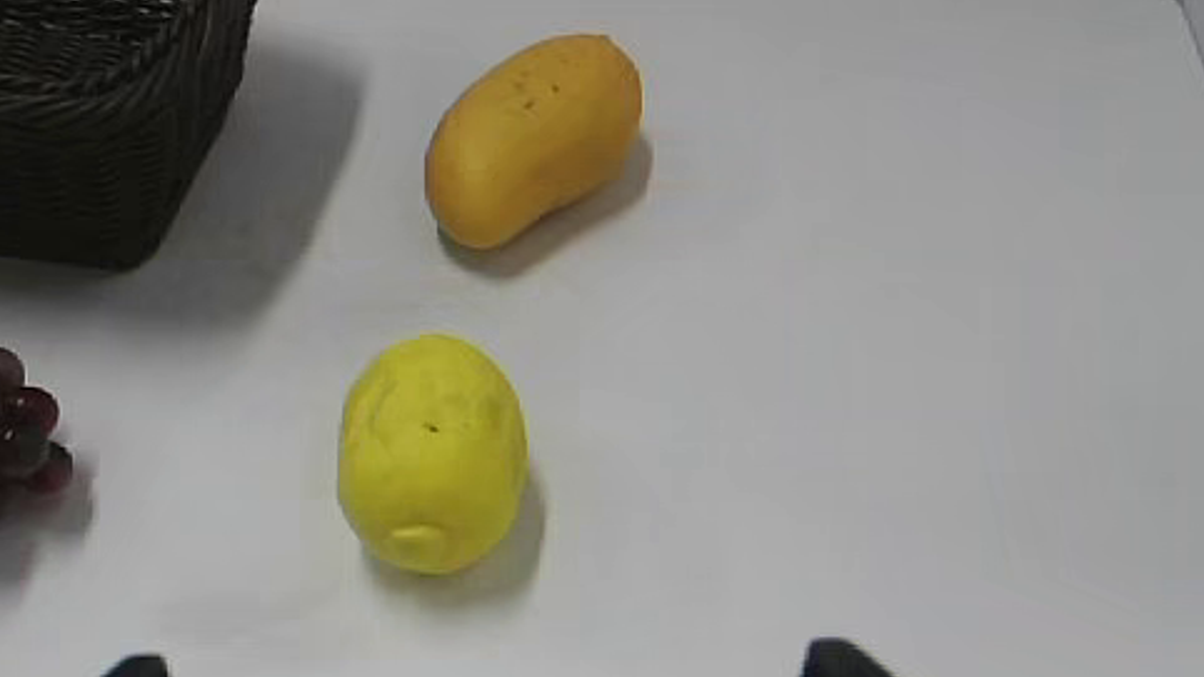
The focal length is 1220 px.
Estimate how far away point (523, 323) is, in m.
0.452
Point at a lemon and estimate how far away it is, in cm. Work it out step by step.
Location: (435, 433)
Endpoints: (433, 336), (433, 573)
Size in the image = 573 - 336 = 237 px
Physical size: about 7.2 cm
Distance from the camera = focal length * physical size / size in the image = 1220 * 7.2 / 237 = 37.1 cm
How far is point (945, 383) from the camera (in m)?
0.439
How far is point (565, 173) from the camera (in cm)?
45.7
